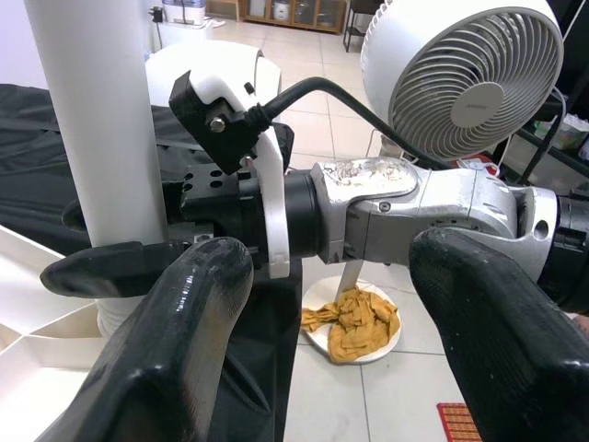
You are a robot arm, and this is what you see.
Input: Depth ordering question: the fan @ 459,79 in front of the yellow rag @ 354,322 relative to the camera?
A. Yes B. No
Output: A
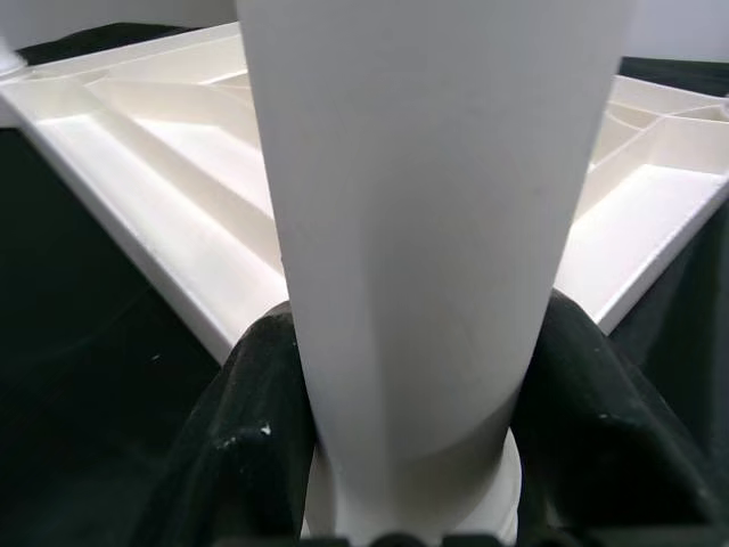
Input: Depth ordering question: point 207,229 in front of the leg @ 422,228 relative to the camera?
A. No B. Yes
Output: A
